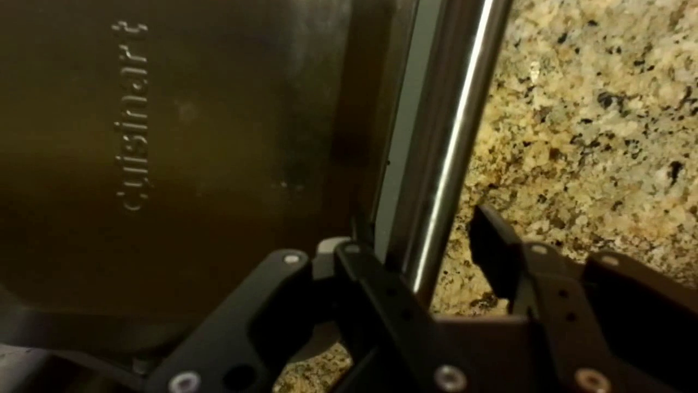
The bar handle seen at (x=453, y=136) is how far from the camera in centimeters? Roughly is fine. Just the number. 12
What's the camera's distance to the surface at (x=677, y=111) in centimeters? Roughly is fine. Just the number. 33
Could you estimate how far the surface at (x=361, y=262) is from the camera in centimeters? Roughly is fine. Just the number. 12
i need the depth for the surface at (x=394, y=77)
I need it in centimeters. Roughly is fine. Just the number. 18
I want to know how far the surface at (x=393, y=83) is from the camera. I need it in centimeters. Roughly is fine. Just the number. 18
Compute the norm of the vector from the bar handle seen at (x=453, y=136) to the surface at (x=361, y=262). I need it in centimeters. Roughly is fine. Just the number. 5
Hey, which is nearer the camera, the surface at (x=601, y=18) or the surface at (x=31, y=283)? surface at (x=31, y=283)
